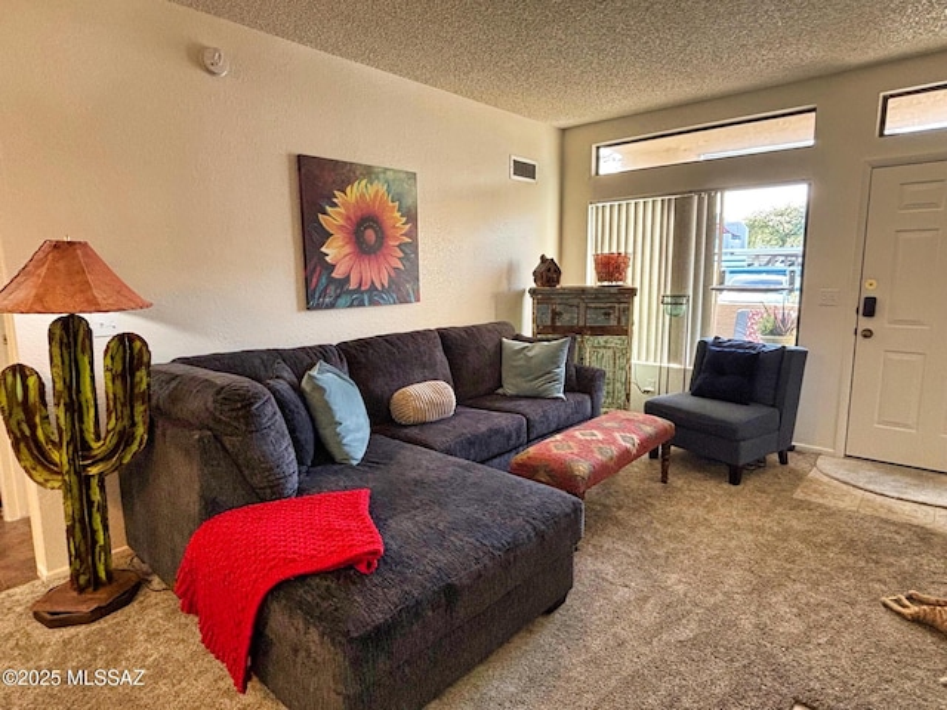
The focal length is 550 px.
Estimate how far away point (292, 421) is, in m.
2.322
